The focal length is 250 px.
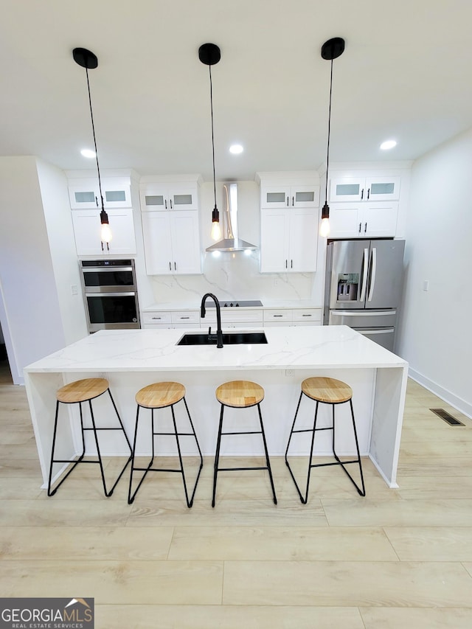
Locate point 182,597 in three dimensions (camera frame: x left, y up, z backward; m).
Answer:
(0.24, -1.28, -1.13)

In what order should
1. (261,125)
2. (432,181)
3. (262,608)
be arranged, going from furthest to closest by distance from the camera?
(432,181)
(261,125)
(262,608)

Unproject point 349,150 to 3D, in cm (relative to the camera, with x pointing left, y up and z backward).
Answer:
(-129, 186, -283)

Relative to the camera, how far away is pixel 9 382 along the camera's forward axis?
3.43 metres

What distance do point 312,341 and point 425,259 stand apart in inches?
86.0

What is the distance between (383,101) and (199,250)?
2510mm

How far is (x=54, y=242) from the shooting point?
119 inches

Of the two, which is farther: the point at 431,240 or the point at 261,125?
the point at 431,240

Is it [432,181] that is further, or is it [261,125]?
[432,181]

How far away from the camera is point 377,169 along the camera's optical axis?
3.23 m

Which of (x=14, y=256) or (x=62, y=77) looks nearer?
(x=62, y=77)

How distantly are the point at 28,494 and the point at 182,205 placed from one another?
3388 millimetres

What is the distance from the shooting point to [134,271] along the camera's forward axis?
11.2ft

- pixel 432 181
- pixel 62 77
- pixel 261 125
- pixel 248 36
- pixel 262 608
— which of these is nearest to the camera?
pixel 262 608

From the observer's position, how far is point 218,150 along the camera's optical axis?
2.74m

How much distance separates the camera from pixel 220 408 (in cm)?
189

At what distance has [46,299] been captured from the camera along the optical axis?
305 centimetres

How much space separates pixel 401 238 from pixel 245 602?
3917mm

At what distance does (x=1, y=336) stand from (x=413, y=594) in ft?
20.2

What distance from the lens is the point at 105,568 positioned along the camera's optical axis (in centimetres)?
124

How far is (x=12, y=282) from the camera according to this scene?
9.86 feet

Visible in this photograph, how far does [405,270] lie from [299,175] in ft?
6.26

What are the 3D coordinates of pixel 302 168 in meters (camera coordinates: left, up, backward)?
(-0.88, 1.93, -3.31)
